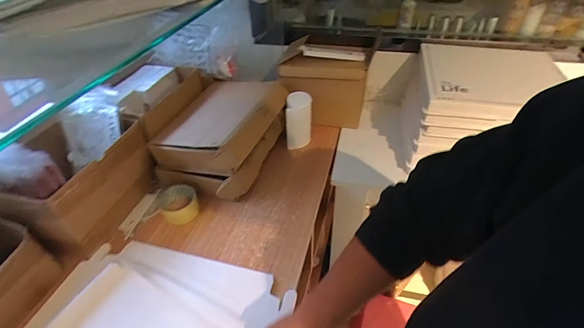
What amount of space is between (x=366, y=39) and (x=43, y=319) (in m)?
1.056

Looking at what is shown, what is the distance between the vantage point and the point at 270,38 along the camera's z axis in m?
1.075

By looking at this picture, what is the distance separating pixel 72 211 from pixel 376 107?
90.4 cm

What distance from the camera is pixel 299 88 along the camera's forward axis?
951mm

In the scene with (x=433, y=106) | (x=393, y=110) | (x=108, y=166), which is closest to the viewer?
(x=108, y=166)

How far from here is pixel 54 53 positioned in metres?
0.441

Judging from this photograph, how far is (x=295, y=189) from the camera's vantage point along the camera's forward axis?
0.811 metres

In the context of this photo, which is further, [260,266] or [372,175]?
[372,175]

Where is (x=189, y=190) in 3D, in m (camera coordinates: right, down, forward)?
(-0.235, 0.060, 0.748)

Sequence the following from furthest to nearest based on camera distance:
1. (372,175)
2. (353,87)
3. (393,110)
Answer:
1. (393,110)
2. (353,87)
3. (372,175)

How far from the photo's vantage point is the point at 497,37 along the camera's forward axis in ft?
3.191

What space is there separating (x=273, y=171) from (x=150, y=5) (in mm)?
465

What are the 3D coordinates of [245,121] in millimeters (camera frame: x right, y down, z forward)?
(-103, -93, 717)

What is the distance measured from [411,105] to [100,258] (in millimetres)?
916

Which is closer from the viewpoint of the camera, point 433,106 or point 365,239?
point 365,239

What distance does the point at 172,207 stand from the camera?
743 mm

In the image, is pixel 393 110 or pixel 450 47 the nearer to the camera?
pixel 450 47

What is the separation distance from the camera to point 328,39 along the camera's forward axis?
1.064m

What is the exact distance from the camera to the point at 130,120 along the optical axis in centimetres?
72.3

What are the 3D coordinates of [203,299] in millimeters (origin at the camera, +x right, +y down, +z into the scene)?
(-153, 233, 559)

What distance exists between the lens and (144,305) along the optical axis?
54.4cm

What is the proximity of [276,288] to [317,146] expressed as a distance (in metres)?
0.530

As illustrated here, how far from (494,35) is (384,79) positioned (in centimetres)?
33.5
